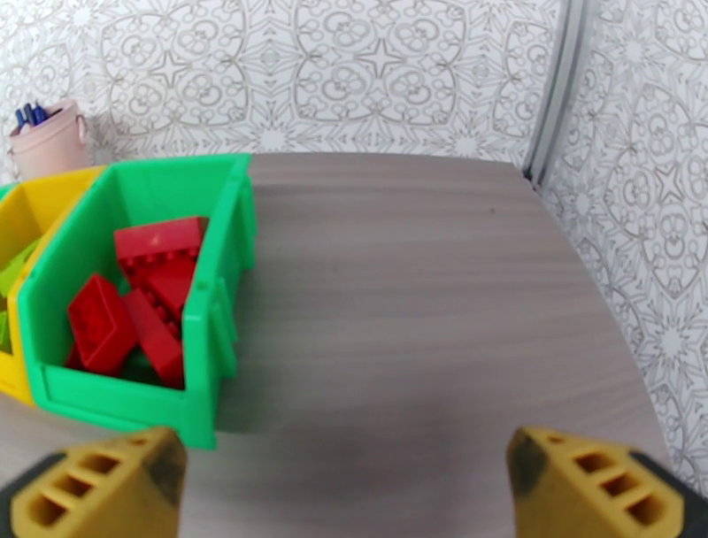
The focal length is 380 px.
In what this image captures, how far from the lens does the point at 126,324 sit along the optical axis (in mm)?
171

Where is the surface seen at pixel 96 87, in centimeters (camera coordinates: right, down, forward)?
(-32.0, -23.1, 32.8)

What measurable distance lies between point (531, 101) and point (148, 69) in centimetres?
47.6

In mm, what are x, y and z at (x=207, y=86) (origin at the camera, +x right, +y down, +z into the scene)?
(-165, -213, 361)

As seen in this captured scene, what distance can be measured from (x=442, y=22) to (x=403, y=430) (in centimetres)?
39.6

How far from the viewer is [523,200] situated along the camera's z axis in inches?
14.46

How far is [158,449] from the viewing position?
0.249 ft

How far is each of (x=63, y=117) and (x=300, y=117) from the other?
27.5 centimetres

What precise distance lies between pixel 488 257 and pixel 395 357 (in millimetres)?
131

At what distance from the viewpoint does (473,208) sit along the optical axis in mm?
347

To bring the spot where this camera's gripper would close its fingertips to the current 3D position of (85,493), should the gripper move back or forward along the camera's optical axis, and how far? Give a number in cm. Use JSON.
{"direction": "back", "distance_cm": 3.3}

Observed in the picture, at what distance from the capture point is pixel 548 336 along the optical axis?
23.7cm

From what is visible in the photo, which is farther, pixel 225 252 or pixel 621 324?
pixel 621 324

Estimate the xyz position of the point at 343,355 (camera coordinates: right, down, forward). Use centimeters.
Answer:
(-0.4, 5.1, 22.2)

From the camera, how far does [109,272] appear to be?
224 mm

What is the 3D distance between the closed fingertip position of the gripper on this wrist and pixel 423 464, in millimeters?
105

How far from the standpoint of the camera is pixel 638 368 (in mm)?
213

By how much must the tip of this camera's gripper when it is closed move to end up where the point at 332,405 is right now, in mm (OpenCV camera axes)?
(-13, 26, 107)

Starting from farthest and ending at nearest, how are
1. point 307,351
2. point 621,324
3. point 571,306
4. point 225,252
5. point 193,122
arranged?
point 193,122
point 621,324
point 571,306
point 307,351
point 225,252

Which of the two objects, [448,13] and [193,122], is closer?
[448,13]

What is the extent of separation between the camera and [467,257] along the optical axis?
0.29m

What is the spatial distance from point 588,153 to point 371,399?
1.261 feet

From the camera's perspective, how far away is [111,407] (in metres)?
0.14

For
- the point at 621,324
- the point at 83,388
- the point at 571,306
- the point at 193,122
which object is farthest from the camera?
the point at 193,122

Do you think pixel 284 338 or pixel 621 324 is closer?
pixel 284 338

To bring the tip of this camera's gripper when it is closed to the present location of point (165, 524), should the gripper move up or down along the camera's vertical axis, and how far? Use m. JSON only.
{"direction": "down", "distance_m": 0.018}

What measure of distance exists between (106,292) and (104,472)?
0.13m
